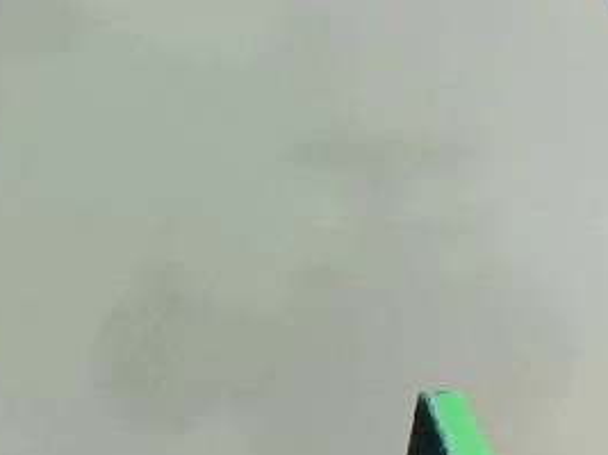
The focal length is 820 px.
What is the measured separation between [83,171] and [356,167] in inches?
4.71

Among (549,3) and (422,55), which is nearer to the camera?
(422,55)

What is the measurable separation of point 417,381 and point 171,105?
0.161m

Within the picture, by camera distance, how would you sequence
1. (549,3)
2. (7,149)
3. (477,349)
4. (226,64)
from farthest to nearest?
(549,3), (477,349), (226,64), (7,149)

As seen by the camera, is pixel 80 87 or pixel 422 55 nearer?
pixel 80 87

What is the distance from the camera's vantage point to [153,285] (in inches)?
12.81

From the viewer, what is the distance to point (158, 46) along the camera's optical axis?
33.8 centimetres

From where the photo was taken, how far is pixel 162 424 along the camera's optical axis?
1.049ft

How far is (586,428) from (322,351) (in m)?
0.153

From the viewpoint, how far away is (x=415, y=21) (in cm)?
38.7

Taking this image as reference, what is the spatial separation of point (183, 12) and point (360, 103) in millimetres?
89

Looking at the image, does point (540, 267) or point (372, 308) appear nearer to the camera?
point (372, 308)

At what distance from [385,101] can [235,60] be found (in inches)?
2.86

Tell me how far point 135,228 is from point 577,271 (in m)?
0.222

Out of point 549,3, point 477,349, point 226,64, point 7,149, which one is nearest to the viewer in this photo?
point 7,149

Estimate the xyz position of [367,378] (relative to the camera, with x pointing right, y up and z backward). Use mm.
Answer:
(29, -65, -355)

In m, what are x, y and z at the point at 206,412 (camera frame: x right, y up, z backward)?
(-0.038, -0.075, -0.327)

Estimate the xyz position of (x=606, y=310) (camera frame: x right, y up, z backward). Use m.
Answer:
(0.158, -0.043, -0.409)

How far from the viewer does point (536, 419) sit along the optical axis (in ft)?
1.262

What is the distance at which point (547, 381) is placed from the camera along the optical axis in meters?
0.390

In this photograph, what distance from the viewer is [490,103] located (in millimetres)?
397

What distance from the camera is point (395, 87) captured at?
378 mm

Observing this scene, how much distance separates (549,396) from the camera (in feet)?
1.277
